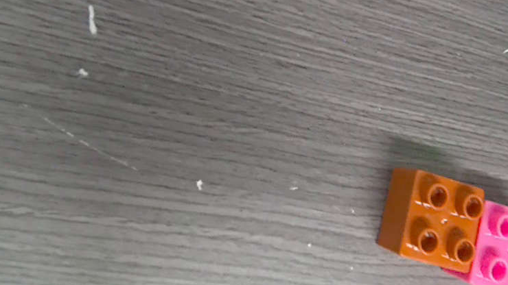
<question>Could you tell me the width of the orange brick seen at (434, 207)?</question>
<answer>The orange brick seen at (434, 207): about 3.6 centimetres.</answer>
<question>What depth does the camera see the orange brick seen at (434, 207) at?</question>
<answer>Close to 17.0 centimetres.</answer>
